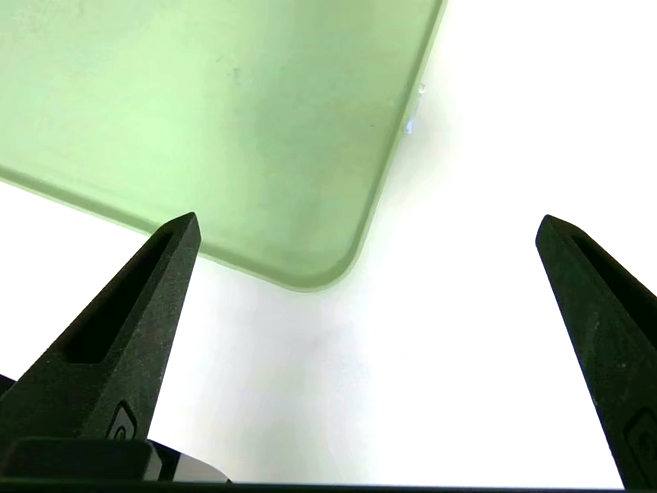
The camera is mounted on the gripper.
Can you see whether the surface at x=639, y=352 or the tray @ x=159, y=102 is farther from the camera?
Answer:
tray @ x=159, y=102
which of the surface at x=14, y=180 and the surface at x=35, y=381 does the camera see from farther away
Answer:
surface at x=14, y=180
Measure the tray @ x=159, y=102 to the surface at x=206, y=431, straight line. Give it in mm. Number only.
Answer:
222
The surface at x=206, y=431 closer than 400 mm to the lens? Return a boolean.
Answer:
true
